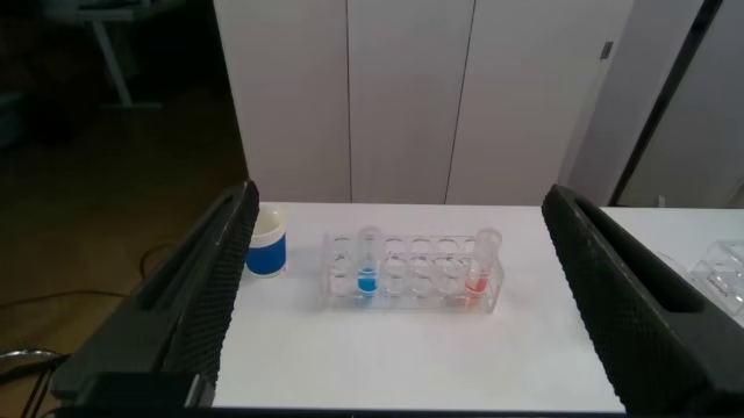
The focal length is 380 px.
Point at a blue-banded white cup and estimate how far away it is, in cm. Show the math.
Position in the image: (267, 253)
Edges: (266, 203), (266, 276)
Span in pixels = 276 - 203 = 73 px
Actual span: about 10.8 cm
Distance = focal length * actual span / span in pixels = 380 * 10.8 / 73 = 56.2 cm
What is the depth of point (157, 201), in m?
2.045
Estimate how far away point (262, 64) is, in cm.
113.0
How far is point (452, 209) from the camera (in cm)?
69.4
